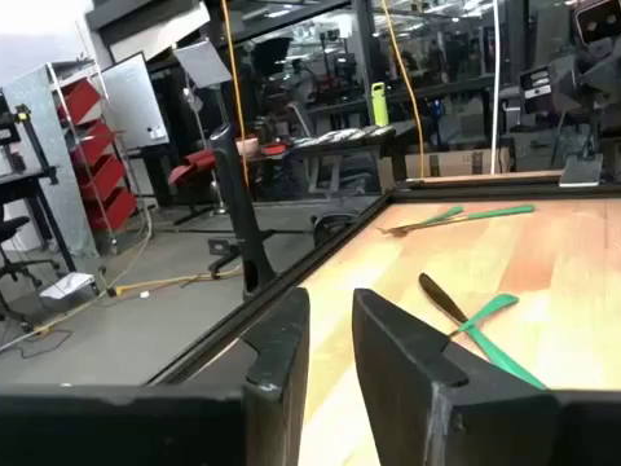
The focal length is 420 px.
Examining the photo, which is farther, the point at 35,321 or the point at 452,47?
the point at 452,47

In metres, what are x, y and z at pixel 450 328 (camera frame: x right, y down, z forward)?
(0.138, 0.094, 0.420)

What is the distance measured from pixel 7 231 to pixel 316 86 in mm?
2744

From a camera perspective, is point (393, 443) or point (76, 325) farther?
point (76, 325)

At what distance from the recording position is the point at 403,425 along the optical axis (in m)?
0.07

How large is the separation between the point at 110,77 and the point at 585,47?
3.69 metres

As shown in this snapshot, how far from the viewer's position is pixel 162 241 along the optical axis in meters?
3.79

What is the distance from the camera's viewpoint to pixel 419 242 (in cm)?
63.7

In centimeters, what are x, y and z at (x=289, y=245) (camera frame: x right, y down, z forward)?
(-16.1, 9.0, 304.7)

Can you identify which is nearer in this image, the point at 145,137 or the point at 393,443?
the point at 393,443

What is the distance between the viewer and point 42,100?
3.02 metres

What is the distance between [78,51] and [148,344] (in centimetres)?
296.1

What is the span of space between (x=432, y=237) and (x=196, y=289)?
2249 millimetres

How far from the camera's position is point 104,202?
11.152 ft

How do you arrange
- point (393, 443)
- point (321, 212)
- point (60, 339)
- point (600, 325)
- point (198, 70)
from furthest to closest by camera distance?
point (321, 212) → point (198, 70) → point (60, 339) → point (600, 325) → point (393, 443)

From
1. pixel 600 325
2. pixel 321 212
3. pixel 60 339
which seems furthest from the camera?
pixel 321 212

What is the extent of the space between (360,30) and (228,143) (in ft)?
6.32

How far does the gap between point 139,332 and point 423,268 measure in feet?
6.84

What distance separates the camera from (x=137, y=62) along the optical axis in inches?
129.61

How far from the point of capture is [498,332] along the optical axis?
1.313 ft

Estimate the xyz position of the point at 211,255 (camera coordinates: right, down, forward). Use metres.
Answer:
(-0.752, 0.171, 3.127)

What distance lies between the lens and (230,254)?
2943 mm

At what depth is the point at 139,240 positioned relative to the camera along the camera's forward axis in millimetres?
3925
